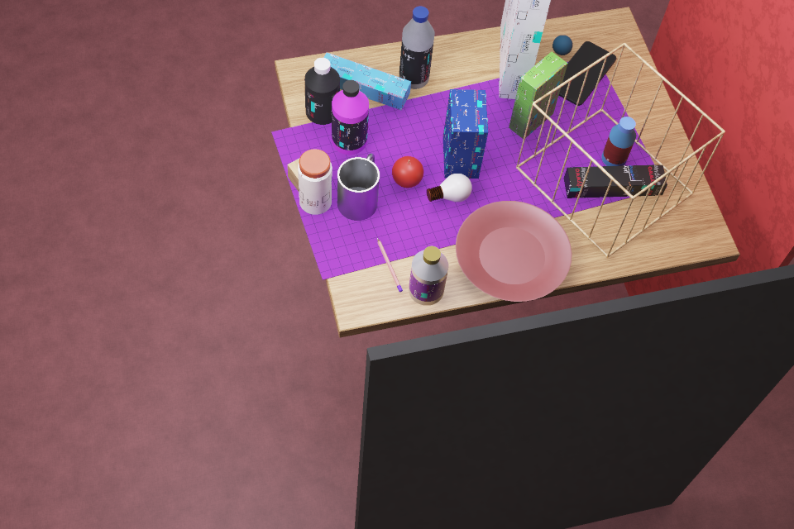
distance the surface at x=521, y=399 and the jar near x=315, y=182

The real-world distance between the surface at x=521, y=399 and the jar near x=315, y=182 is approximately 1.8 ft.

Can you tell how far the surface at x=326, y=164 is from the camera?

The camera sees the surface at x=326, y=164 at a depth of 6.5 ft.

The surface at x=567, y=434 and the bottle near x=321, y=91: distance?

The straight-line distance between the surface at x=567, y=434 and the bottle near x=321, y=91 is 2.6 ft.

Estimate depth: the jar near x=315, y=182.

From where the picture was taken, the jar near x=315, y=182 is about 6.5 ft away.

Depth comparison between the surface at x=482, y=21 and the box near x=533, y=90: which is farther?

Of the surface at x=482, y=21 and the box near x=533, y=90, the camera is farther from the surface at x=482, y=21.

